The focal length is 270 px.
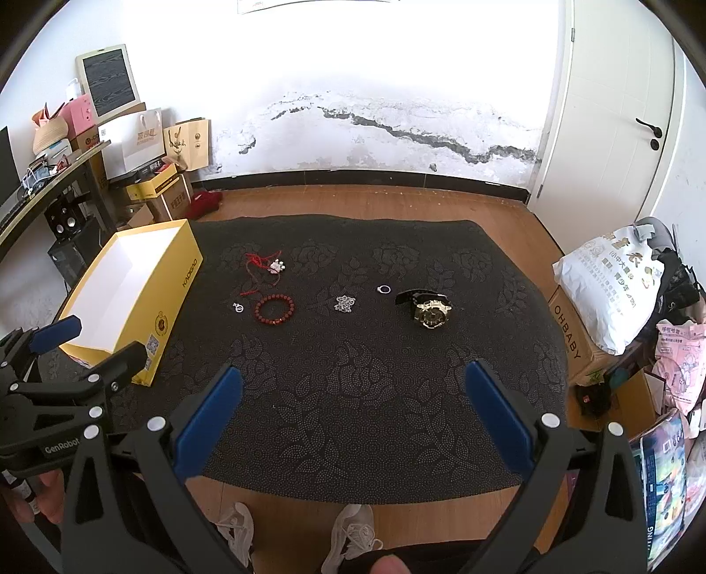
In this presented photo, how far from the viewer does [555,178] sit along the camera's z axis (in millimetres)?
1253

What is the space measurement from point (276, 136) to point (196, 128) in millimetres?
544

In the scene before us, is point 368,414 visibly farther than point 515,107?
No

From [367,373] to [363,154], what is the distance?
153.1 centimetres

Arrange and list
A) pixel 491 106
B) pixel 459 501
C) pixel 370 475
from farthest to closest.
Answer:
pixel 491 106, pixel 459 501, pixel 370 475

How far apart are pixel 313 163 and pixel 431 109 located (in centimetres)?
82.2

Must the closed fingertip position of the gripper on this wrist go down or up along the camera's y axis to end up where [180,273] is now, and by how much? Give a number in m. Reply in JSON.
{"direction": "up", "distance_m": 0.065}

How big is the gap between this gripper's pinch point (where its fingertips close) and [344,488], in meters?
0.232

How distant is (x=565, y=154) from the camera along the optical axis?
3.642 feet

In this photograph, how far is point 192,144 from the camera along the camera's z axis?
130.2cm

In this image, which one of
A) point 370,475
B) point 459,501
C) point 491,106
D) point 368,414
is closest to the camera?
point 370,475

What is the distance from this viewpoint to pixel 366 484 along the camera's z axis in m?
0.256

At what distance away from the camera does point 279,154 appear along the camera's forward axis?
154.8 centimetres

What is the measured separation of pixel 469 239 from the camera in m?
0.576

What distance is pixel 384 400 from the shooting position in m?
0.333

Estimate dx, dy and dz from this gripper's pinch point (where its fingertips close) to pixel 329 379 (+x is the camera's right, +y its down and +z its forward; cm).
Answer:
(-3.5, 8.7, 22.4)

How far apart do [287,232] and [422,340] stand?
1.236ft

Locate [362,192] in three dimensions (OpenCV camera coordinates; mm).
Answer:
(49, -606, 1628)

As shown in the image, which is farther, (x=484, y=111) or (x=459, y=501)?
(x=484, y=111)

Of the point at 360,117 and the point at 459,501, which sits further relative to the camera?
the point at 360,117

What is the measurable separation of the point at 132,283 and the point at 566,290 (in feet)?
4.079

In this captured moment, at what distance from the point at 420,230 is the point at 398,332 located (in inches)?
11.17

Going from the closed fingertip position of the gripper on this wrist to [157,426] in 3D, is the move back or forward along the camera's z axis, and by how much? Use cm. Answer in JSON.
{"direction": "back", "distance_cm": 7.0}

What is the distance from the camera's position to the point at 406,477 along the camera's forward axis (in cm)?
26.0

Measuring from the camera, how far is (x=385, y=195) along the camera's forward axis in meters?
1.602

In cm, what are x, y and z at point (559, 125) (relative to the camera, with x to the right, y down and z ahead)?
(127.5, -101.6, 107.3)

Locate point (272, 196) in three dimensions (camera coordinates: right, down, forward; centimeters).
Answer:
(-52.9, -59.2, 161.5)
